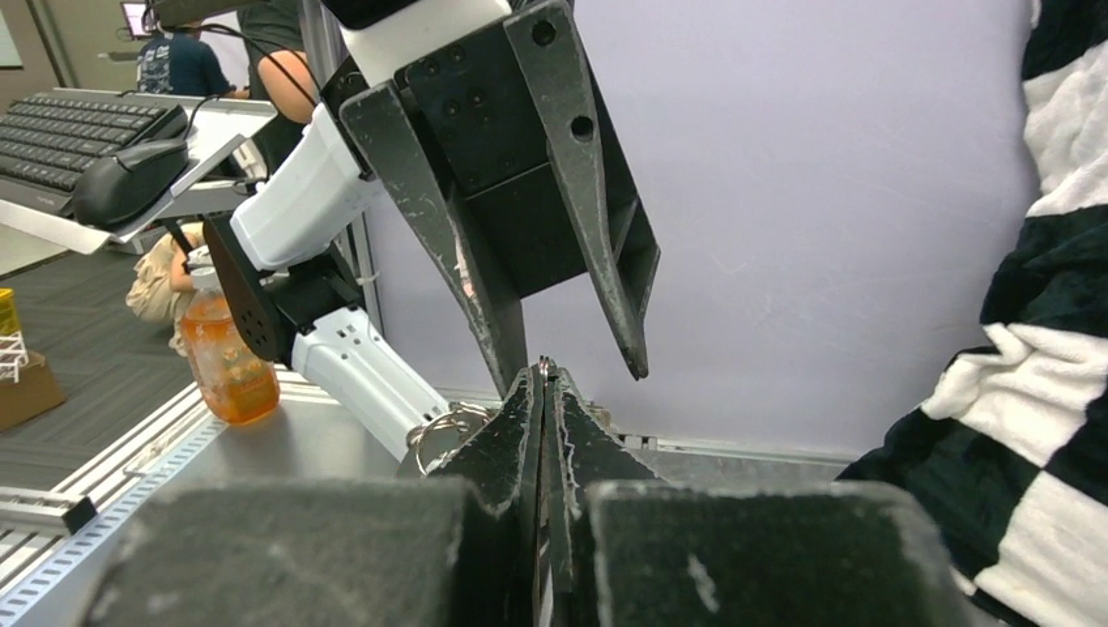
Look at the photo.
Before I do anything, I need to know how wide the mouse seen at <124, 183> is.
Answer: ~2.0 in
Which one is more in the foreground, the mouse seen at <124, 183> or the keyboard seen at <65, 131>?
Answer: the mouse
